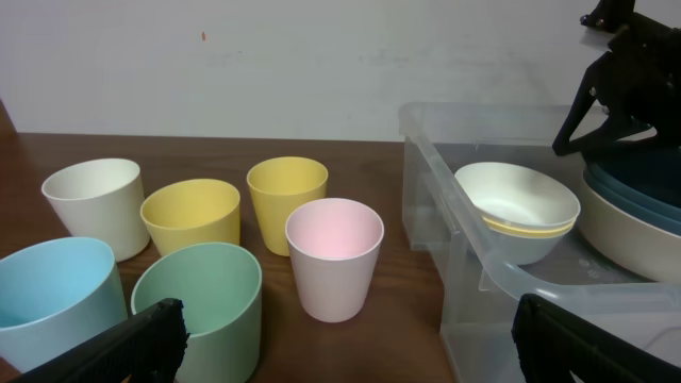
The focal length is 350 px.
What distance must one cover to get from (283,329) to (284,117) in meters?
0.38

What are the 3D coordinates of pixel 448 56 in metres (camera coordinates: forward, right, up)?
(0.526, 0.162, 0.207)

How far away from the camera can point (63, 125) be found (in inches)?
23.11

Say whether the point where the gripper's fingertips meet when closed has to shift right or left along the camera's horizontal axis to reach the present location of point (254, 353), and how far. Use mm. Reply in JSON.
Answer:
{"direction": "left", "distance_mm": 60}

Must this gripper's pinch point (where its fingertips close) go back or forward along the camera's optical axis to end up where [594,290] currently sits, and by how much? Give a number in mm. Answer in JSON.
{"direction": "forward", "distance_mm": 54}

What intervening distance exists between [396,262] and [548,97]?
0.41 meters

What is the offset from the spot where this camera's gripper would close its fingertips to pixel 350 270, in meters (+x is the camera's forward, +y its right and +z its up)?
(0.150, 0.007, -0.022)

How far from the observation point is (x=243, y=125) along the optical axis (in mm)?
587

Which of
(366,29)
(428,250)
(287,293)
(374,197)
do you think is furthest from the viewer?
(366,29)

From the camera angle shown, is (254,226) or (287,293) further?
(254,226)

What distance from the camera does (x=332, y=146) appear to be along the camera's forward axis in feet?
1.92

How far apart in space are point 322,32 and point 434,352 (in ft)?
1.46

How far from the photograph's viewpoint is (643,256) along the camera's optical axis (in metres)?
0.31

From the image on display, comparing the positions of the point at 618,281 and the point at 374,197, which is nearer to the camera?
the point at 618,281

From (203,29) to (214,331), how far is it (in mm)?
471

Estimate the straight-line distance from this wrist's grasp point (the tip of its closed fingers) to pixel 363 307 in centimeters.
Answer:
21.9

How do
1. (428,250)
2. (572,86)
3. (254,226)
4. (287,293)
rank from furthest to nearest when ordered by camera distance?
(572,86)
(254,226)
(428,250)
(287,293)

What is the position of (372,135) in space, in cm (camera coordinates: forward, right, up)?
(59.7, 5.2, 9.8)

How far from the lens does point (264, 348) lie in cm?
26.5

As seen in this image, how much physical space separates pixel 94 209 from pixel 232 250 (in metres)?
0.15

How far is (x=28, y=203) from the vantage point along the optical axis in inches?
16.45

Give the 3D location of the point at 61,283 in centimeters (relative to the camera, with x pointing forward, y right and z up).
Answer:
(24.9, -20.5, -6.6)

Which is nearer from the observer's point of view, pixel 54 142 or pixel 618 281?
pixel 618 281

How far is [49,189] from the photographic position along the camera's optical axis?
1.000 feet

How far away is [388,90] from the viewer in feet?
1.82

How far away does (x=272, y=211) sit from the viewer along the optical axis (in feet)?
1.02

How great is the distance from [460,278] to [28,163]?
2.012ft
